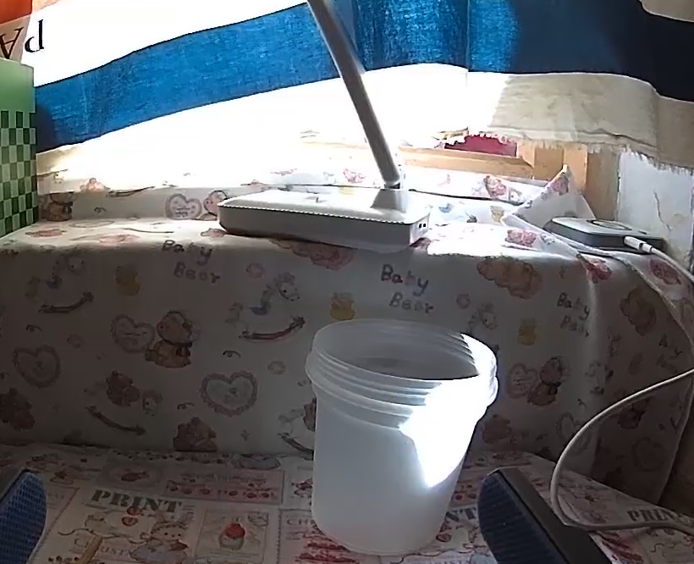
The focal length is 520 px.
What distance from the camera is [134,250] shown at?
0.954 ft

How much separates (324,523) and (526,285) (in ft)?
0.646

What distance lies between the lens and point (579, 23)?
301 millimetres

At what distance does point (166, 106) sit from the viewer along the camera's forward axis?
0.384 m

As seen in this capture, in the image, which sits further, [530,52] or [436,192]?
[436,192]

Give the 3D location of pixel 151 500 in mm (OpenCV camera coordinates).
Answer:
(-110, 126, 266)

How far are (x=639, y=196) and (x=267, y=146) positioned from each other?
0.337 m

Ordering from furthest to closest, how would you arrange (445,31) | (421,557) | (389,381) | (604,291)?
(604,291), (445,31), (421,557), (389,381)

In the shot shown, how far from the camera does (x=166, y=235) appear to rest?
1.035 ft

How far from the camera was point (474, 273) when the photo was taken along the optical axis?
326mm

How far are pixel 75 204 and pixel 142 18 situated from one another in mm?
166

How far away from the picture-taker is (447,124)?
0.301 metres

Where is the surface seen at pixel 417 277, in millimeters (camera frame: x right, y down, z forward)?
(43, -3, 318)

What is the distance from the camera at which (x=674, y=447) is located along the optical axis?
0.344m

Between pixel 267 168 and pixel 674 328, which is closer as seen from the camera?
pixel 674 328

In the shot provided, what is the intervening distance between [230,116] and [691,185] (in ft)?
1.253

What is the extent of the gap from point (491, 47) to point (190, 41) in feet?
0.768

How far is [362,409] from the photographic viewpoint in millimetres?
221

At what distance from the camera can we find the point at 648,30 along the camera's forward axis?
0.289 meters

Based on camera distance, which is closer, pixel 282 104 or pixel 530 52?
pixel 530 52

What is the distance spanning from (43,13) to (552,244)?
462 millimetres

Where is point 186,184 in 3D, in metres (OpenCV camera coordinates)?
(-0.126, -0.079, 0.396)

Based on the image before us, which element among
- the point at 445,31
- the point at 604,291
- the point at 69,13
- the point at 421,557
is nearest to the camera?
the point at 421,557
